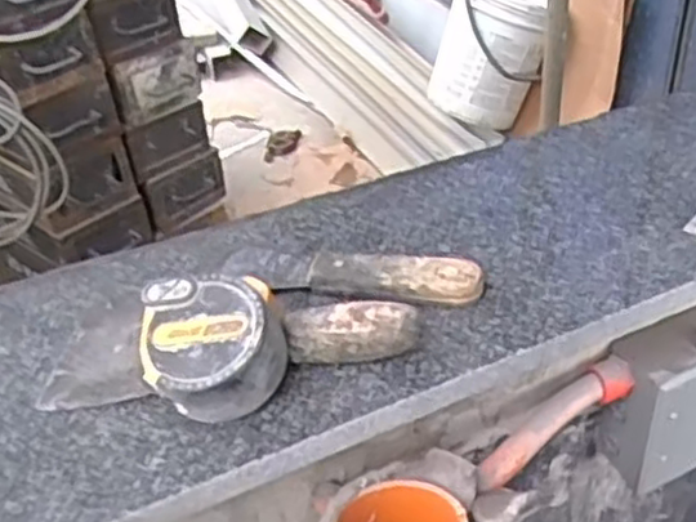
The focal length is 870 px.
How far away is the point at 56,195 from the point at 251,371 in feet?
5.006

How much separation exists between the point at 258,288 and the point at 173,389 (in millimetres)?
67

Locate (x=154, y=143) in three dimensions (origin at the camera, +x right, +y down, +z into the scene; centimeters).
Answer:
(-46.2, -28.2, 219.4)

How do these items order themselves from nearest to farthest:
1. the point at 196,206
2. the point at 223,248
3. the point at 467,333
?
the point at 467,333
the point at 223,248
the point at 196,206

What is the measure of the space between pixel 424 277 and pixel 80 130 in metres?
1.651

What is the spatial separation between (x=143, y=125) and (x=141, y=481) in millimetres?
1812

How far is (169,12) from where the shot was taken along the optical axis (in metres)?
2.091

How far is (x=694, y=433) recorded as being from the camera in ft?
2.067

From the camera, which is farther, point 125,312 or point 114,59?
point 114,59

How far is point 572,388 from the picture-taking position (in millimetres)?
609

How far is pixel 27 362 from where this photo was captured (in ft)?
1.687

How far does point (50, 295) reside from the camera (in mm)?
566

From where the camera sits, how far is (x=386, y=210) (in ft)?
2.021

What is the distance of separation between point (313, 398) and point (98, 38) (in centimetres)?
170.1

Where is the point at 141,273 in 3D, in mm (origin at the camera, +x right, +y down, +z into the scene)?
(-129, 8, 572)

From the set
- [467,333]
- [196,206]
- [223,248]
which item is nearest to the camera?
[467,333]

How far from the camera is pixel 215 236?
601 millimetres

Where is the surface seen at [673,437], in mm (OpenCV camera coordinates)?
(240, 131, 621)

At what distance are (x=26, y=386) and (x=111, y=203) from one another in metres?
1.672

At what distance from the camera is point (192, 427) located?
0.463m

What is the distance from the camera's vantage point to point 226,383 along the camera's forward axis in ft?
1.430

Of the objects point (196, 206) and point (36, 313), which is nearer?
point (36, 313)

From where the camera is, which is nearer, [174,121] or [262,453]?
[262,453]
